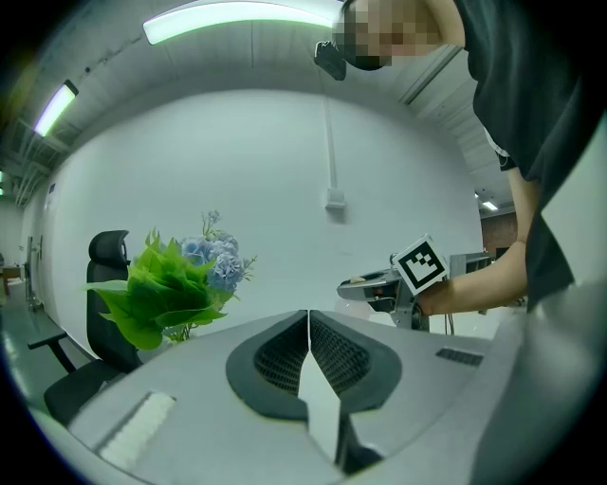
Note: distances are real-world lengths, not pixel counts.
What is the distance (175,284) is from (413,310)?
1.053 ft

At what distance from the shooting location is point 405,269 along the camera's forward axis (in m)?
0.184

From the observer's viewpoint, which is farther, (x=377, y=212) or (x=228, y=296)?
(x=377, y=212)

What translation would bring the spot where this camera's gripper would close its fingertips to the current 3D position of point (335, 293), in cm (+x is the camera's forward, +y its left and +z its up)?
(54.3, -14.3, -19.3)

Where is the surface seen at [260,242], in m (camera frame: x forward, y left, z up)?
(0.622, 0.193, -0.001)

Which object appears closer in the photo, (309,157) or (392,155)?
(309,157)

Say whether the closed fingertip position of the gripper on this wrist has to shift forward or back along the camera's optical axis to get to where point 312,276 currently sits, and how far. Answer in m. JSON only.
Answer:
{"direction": "forward", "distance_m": 0.534}

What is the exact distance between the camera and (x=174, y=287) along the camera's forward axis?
0.106m

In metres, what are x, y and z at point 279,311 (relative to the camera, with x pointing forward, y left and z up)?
(0.609, 0.111, -0.317)

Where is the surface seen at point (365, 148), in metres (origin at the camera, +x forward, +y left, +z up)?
(0.755, -0.384, 0.583)

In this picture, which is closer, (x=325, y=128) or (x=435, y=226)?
(x=325, y=128)

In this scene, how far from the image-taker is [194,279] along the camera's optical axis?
12.5 cm

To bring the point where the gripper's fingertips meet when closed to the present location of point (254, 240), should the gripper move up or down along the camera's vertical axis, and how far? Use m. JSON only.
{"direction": "up", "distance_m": 0.061}

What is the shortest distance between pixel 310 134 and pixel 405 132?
2.775 ft

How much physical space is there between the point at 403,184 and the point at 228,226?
1048mm

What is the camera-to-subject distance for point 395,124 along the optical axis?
83.4cm

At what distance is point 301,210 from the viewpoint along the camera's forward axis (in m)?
0.660

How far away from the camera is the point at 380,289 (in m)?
0.222

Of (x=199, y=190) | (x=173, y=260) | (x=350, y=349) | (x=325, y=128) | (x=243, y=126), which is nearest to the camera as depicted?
(x=350, y=349)

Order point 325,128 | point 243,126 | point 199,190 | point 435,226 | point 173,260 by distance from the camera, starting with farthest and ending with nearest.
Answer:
point 435,226
point 325,128
point 243,126
point 199,190
point 173,260

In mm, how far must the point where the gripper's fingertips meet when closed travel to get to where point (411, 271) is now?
166

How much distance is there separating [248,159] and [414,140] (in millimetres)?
1284

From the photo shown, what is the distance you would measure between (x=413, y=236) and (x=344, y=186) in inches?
21.11

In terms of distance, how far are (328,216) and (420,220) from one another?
65.1 centimetres

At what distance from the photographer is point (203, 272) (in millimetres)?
132

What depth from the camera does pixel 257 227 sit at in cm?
62.4

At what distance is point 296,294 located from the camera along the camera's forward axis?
0.627 metres
